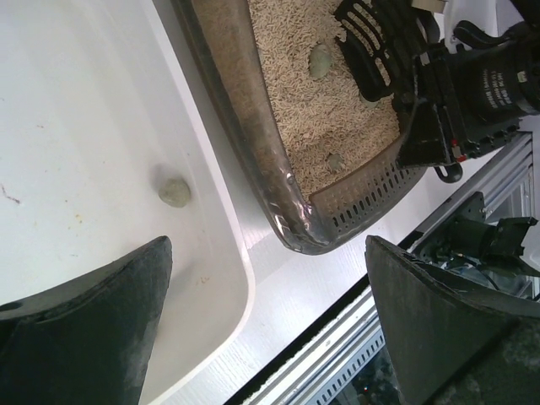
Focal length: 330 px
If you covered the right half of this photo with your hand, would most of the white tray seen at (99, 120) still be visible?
Yes
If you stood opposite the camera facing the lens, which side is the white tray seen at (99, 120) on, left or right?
Right
